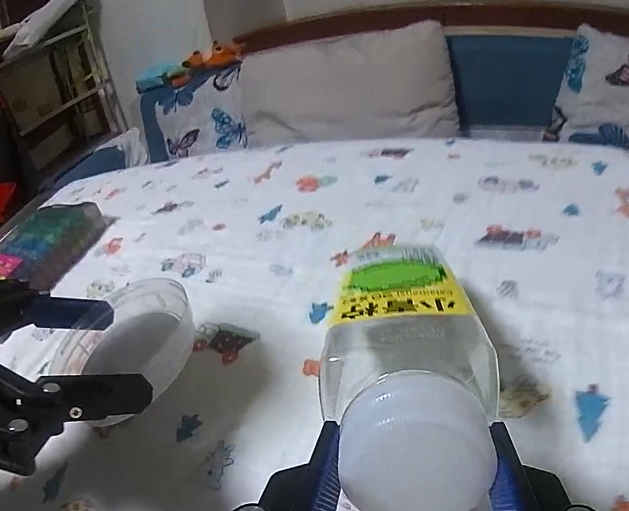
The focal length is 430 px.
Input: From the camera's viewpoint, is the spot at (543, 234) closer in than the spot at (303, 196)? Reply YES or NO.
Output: YES
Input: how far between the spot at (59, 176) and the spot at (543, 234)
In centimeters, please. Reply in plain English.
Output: They're about 191.9 cm apart.
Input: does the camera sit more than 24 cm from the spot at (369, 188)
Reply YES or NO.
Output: YES
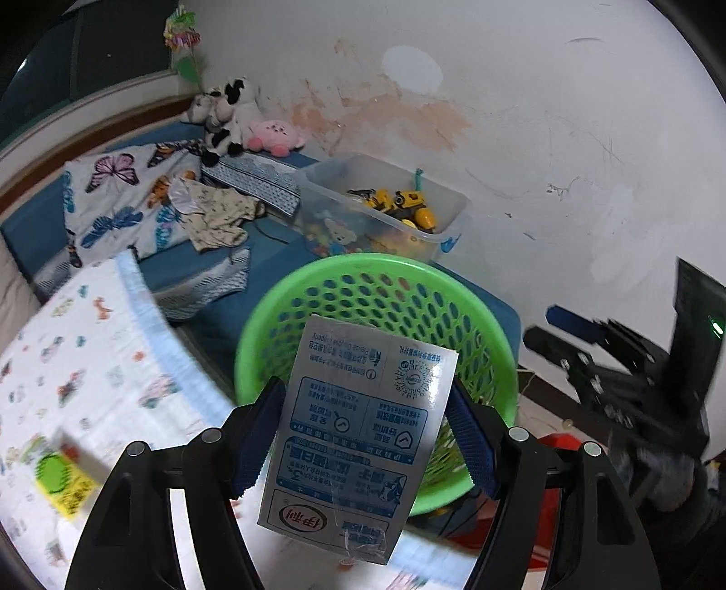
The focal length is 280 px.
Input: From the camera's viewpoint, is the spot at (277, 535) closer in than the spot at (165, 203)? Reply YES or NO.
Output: YES
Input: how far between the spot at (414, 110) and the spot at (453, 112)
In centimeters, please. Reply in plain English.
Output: They're about 13.1 cm apart.
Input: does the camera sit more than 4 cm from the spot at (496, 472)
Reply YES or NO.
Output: YES
